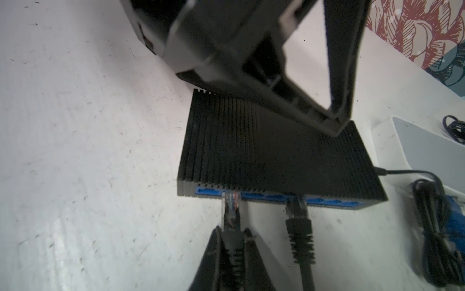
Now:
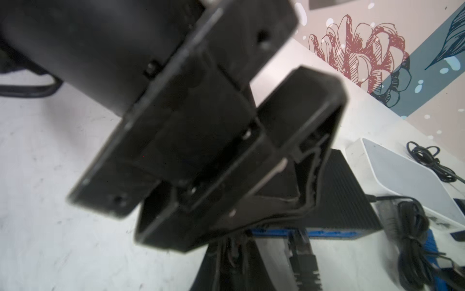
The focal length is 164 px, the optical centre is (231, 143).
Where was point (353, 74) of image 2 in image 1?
[406, 46]
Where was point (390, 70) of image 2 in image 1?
[457, 41]
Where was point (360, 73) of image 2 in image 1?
[416, 44]
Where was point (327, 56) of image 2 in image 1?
[375, 25]
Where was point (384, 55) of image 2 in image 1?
[452, 22]
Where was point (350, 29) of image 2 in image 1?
out of view
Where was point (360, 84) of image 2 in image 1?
[413, 58]
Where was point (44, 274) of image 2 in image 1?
[148, 222]
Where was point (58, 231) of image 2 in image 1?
[150, 192]
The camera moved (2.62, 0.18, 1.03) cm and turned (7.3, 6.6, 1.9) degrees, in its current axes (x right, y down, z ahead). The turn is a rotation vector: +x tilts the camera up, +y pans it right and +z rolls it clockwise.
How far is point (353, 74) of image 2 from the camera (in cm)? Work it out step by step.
In image 1: (406, 46)
Lens distortion: small, but non-square pixels can throw off triangulation
Depth ≈ 42.2 cm
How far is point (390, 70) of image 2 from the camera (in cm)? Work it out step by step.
In image 1: (457, 41)
Lens distortion: small, but non-square pixels can throw off triangulation
Depth ≈ 37.2 cm
